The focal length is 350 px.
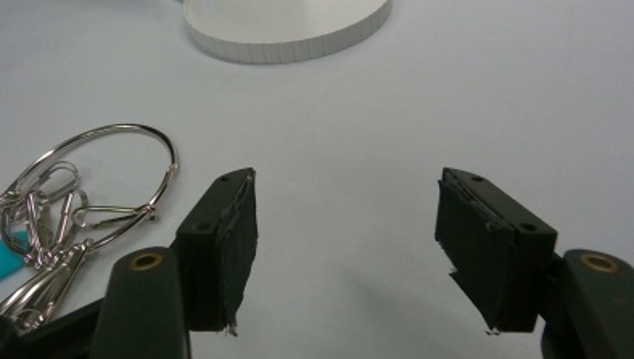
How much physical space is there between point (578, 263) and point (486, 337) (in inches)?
2.86

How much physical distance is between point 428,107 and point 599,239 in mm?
102

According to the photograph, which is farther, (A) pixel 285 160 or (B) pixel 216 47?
(B) pixel 216 47

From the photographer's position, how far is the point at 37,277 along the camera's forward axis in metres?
0.144

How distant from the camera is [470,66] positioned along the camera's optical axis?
0.220 meters

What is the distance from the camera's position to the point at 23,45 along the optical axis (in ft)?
0.943

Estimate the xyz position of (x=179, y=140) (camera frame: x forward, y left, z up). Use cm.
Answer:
(20.1, 7.9, 2.2)

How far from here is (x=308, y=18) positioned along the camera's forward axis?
0.818 ft

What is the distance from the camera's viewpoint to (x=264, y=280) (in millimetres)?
145

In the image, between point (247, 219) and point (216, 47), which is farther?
point (216, 47)

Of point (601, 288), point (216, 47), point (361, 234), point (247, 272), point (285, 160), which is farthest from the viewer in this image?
point (216, 47)

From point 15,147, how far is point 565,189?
0.989 feet

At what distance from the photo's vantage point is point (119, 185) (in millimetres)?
183

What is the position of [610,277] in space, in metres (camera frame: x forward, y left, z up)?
(0.062, -0.052, -0.017)

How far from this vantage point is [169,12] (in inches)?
11.94

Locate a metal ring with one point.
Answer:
[66,214]

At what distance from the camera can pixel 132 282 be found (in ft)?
0.202

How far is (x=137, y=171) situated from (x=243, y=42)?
0.111m
